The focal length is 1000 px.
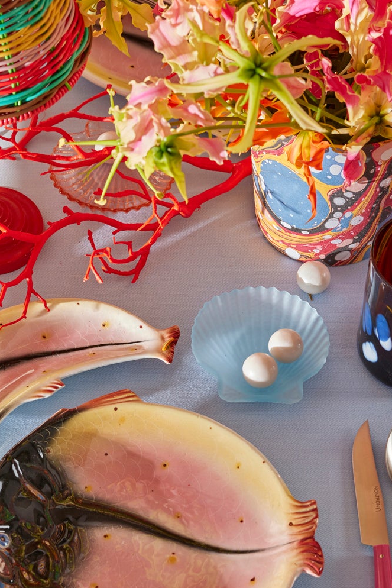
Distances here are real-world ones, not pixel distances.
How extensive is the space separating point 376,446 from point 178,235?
28 cm

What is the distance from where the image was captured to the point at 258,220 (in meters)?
0.95

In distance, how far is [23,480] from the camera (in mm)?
745

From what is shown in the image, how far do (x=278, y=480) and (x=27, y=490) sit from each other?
0.61 ft

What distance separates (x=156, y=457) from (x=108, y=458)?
4 centimetres

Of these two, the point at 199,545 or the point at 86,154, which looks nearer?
the point at 199,545

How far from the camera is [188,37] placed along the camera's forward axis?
648 mm

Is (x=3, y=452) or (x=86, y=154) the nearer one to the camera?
(x=3, y=452)

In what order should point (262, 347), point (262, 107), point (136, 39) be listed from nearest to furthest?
point (262, 107) → point (262, 347) → point (136, 39)

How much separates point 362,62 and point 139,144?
0.16 meters

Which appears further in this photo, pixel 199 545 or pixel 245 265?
pixel 245 265

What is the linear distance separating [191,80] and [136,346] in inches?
10.8

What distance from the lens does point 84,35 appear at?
766 millimetres

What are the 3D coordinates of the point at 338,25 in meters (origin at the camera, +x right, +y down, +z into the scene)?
(0.09, -0.17, 0.64)

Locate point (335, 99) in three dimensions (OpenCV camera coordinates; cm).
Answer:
(10, -14, 73)

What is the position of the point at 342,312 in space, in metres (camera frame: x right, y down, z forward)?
(0.13, 0.02, 0.89)

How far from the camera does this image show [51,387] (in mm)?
820

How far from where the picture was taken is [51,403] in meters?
0.83

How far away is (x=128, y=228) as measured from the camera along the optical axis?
0.89 m

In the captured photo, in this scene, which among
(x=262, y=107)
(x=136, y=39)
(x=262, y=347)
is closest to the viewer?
(x=262, y=107)

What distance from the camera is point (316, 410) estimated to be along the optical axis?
2.71 ft

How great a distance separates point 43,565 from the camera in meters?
0.72

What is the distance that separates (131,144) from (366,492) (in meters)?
0.34
